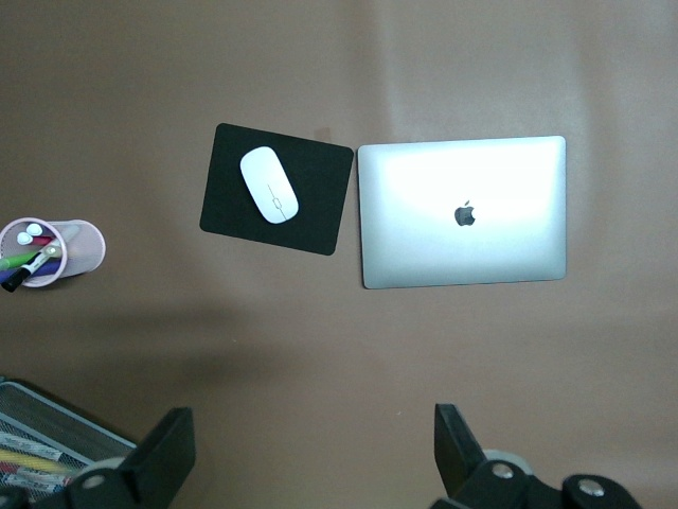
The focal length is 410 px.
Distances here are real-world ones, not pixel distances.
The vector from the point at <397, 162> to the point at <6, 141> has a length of 58 cm.
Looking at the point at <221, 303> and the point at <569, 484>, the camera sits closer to the point at <569, 484>.
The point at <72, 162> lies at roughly 61 cm from the camera.
